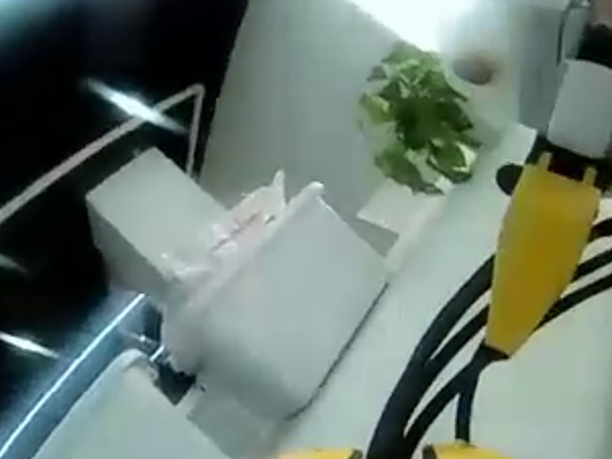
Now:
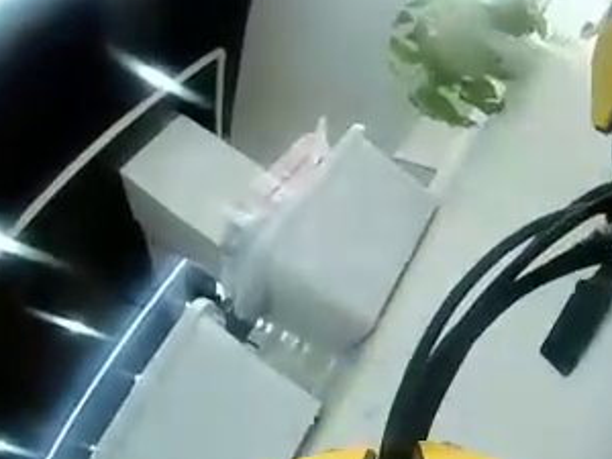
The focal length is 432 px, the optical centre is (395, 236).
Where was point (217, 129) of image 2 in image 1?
[187, 165]
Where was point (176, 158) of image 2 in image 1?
[141, 191]
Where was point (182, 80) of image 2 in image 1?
[160, 110]
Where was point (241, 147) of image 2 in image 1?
[208, 188]
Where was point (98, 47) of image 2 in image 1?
[83, 64]
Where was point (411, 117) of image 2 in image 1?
[376, 177]
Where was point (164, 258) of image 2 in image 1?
[121, 290]
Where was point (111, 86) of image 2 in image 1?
[90, 106]
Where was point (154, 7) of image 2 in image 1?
[141, 30]
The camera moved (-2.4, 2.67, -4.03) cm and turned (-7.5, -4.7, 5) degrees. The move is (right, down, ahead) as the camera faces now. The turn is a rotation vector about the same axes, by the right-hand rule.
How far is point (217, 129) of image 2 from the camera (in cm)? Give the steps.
In image 1: (187, 165)
Lens distortion: too large to triangulate
Estimated depth ≈ 393.4 cm
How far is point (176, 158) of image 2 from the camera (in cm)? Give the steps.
In image 1: (141, 191)
Lens distortion: too large to triangulate
Estimated depth ≈ 285.1 cm
